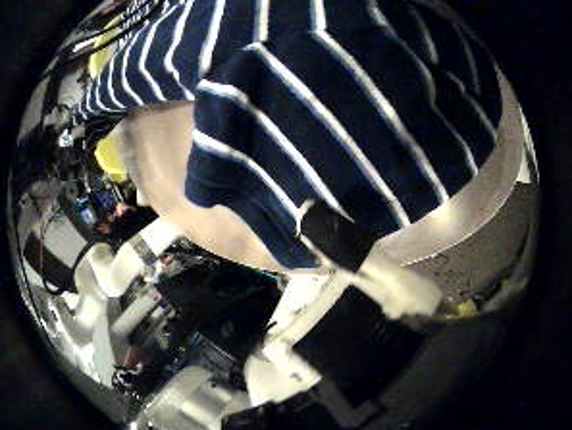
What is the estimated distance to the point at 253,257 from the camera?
0.187 meters

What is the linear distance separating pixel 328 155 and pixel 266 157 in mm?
38

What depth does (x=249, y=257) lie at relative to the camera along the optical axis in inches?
7.54

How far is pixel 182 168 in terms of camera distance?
14.3cm

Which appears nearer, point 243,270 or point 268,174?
point 268,174

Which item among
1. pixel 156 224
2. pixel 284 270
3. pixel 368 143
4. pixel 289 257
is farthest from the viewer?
pixel 156 224

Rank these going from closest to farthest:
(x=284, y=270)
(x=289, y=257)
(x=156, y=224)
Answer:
(x=289, y=257) < (x=284, y=270) < (x=156, y=224)

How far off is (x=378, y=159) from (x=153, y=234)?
0.522 metres

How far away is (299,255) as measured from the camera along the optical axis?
11.2 centimetres

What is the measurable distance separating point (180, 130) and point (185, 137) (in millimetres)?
12

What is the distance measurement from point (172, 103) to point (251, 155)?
0.117 m

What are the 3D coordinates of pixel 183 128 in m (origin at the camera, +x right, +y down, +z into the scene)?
(-0.101, -0.086, 0.108)

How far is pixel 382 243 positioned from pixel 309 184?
0.231 ft

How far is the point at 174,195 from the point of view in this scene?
0.189 meters

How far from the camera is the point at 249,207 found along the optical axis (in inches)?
4.26

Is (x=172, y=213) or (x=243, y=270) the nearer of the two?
(x=172, y=213)

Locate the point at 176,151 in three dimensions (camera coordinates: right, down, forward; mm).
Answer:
(-127, -73, 131)

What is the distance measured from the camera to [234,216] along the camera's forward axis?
0.152 m

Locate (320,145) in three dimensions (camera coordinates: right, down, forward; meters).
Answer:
(0.019, -0.036, 0.071)

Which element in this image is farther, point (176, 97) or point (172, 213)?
point (172, 213)

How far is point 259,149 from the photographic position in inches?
3.33

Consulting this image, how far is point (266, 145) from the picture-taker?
0.081m

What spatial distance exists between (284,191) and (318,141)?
40 millimetres
